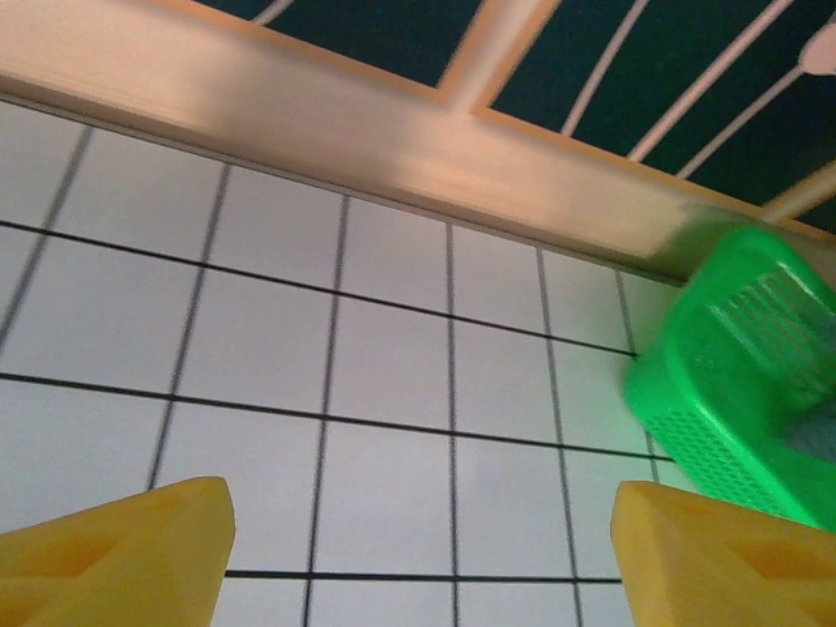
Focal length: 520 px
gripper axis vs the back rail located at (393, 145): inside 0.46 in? nope
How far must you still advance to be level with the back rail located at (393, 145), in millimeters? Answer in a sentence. The back rail located at (393, 145) lies ahead of the gripper tips, along the gripper axis, by 374 mm.
